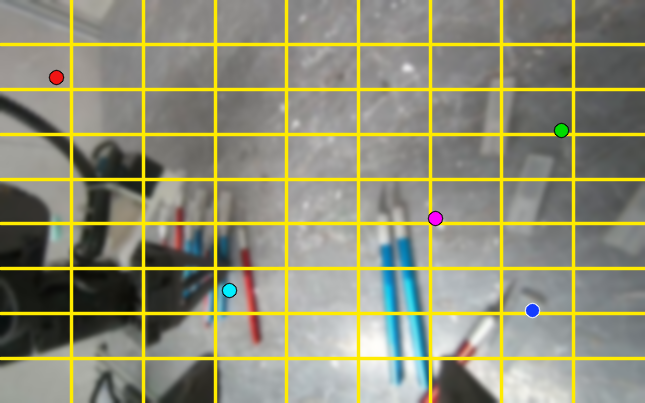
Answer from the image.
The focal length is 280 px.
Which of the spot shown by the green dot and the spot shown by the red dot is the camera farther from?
the spot shown by the red dot
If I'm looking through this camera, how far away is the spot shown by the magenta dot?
187 mm
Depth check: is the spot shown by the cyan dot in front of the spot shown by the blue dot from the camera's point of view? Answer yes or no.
no
